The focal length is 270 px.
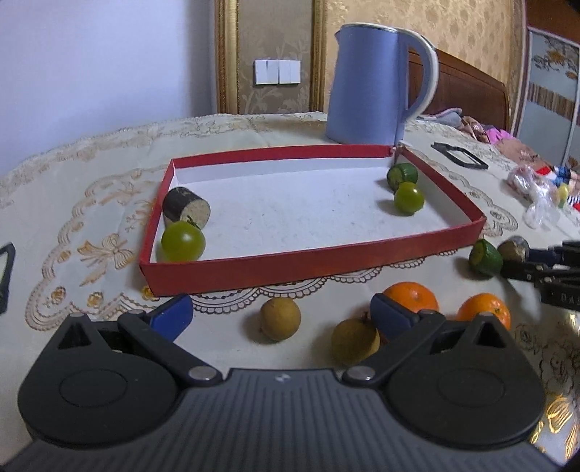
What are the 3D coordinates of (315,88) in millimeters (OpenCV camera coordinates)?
(126, -534, 920)

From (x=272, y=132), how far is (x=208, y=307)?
40.2cm

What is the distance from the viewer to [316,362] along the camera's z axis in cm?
14.6

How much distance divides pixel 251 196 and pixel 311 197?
6.6 cm

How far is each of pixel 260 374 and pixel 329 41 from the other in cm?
114.5

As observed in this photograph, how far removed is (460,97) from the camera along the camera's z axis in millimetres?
1236

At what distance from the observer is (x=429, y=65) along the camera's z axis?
13.13 inches

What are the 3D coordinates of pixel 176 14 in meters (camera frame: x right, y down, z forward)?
(-0.355, -0.721, 0.642)

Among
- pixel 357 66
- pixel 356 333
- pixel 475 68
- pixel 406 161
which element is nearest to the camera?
pixel 356 333

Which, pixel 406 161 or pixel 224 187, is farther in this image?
pixel 406 161

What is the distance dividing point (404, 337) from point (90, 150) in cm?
62.4

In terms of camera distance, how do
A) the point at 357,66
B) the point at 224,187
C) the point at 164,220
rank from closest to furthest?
1. the point at 164,220
2. the point at 224,187
3. the point at 357,66

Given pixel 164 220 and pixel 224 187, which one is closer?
pixel 164 220

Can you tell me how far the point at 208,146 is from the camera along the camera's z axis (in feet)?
1.422

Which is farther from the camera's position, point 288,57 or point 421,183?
point 288,57

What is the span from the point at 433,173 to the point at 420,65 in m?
1.133

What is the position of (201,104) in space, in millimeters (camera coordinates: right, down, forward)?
(-291, -450, 870)

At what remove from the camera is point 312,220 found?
0.261 metres

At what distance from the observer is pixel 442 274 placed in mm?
204

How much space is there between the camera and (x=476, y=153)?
0.522 metres

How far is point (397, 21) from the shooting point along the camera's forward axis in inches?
36.45

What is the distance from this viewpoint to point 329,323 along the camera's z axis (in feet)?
0.556

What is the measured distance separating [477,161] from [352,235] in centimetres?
44.1
